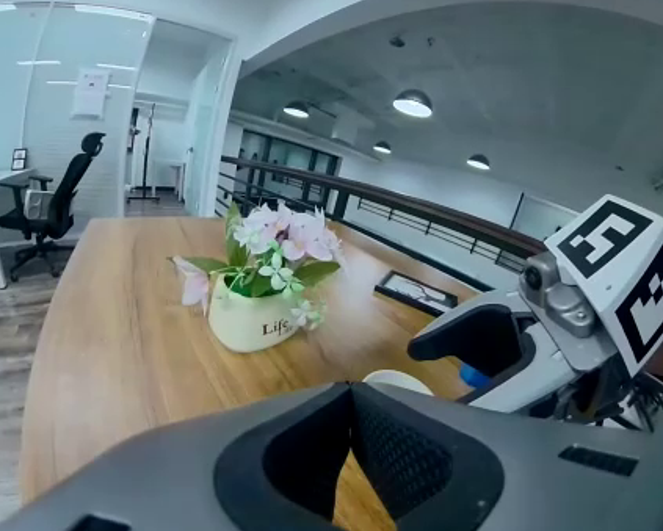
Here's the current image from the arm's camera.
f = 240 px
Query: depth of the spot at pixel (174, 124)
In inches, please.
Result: Estimated at 144.4 inches.
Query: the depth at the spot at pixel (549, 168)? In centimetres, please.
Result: I'd say 341.9 centimetres.
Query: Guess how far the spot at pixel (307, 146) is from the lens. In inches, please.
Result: About 226.5 inches from the camera.
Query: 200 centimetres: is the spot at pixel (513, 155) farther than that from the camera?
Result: Yes
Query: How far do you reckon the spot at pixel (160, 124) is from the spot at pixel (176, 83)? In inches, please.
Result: Around 31.0 inches, point to point.
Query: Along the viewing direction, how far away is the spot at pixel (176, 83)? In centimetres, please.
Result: It's roughly 322.0 centimetres from the lens.
